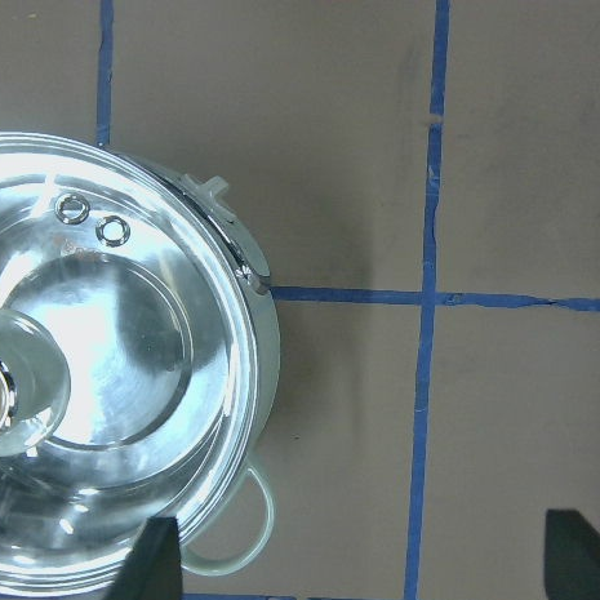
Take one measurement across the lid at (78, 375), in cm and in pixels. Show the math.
True size ~ 23.6 cm
Opposite edges: (78, 143), (78, 591)
Size in pixels = 591 - 143 = 448 px
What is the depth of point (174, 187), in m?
0.323
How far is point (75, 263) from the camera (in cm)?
39.2
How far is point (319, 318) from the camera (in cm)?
44.2
